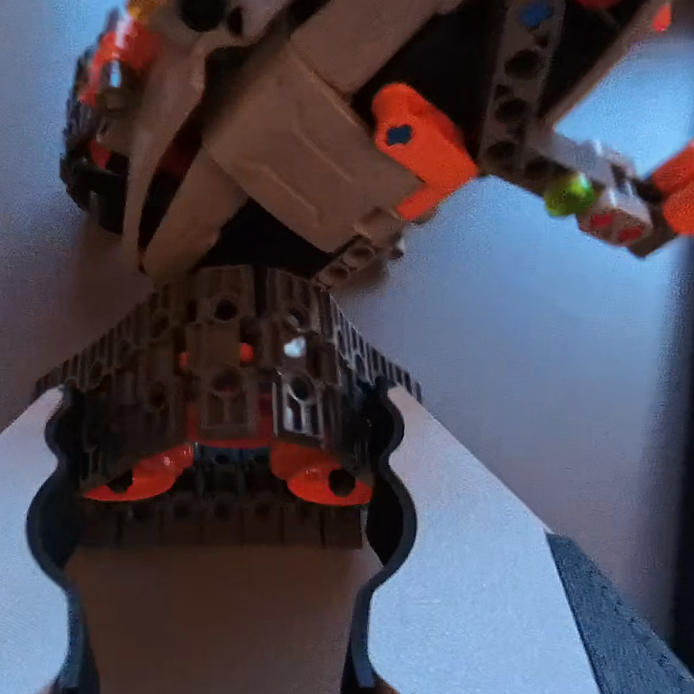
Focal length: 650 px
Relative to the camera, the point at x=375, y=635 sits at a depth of 7.3 cm.
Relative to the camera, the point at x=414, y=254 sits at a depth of 25.8 cm.
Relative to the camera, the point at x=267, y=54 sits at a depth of 11.3 cm.
